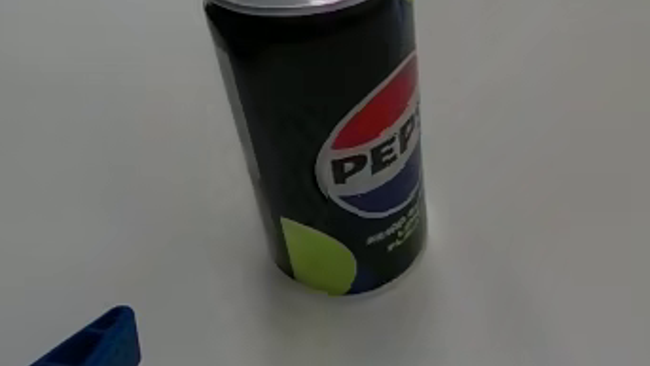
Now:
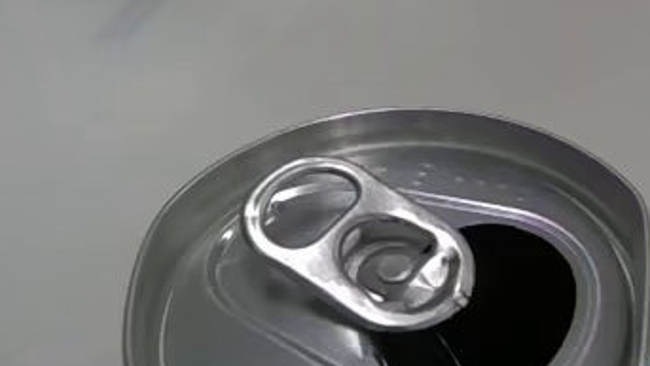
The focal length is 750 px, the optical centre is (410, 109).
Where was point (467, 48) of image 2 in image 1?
out of view
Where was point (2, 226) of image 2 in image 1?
[77, 36]
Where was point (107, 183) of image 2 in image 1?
[145, 9]
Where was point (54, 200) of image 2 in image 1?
[109, 20]
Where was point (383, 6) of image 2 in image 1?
out of view
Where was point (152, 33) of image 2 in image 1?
out of view
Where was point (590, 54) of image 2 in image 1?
out of view
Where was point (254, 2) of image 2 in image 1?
out of view
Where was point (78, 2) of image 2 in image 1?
out of view
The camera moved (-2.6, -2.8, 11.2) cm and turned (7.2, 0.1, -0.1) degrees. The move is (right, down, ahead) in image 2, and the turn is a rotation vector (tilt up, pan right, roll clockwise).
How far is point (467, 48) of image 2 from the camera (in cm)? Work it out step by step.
In image 1: out of view, so can't triangulate
Depth by eye ≈ 32.2 cm
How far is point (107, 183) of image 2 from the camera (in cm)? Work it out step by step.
In image 1: (145, 9)
Lens distortion: small
With the camera's turn undone = (145, 9) rotated by (-7.2, -0.1, 0.1) degrees = (146, 103)
Disparity in y = 103 − 183 = -80 px
Pixels from centre = 103 − 109 = -6 px
Depth = (focal length × move down − pixels from centre × move ahead) / disparity = (750 × (-2.8) − (-6) × 11.2) / (-80) = (-2100 − (-67.2)) / (-80) = -2032.8 / (-80) = 25.4 cm
